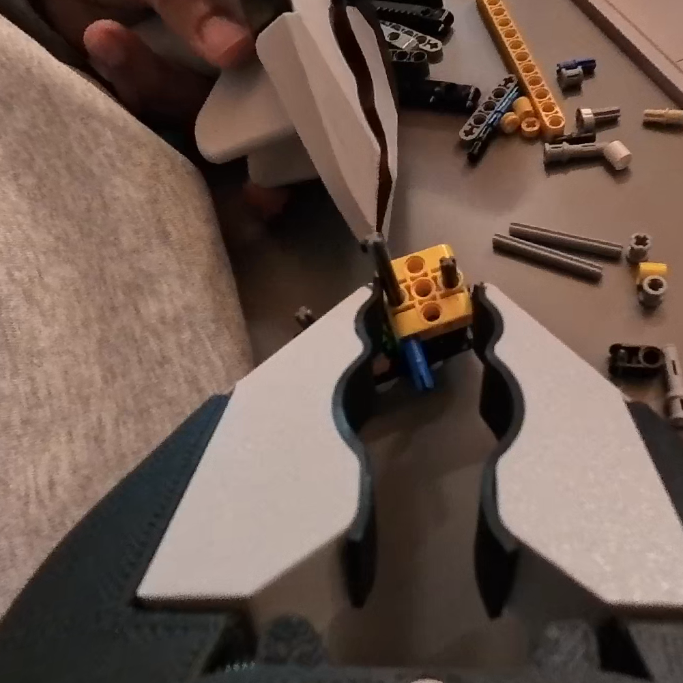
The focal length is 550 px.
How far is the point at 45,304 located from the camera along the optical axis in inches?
6.50

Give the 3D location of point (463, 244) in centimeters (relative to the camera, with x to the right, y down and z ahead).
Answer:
(4.6, -3.6, 19.5)

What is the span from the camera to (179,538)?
0.07 meters

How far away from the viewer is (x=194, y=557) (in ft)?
0.24

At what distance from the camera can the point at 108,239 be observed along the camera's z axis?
18.1 cm

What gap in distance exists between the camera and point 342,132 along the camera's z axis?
0.16 m

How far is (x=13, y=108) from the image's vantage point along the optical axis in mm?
178

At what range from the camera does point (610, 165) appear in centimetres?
19.1

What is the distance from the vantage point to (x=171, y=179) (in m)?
0.20

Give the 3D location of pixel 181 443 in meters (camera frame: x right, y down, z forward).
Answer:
(-0.023, 0.015, 0.090)

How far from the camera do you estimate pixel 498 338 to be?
0.346 feet

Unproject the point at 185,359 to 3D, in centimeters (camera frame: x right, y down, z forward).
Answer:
(-4.5, 0.5, 17.9)

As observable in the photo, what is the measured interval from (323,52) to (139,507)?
13.2 cm
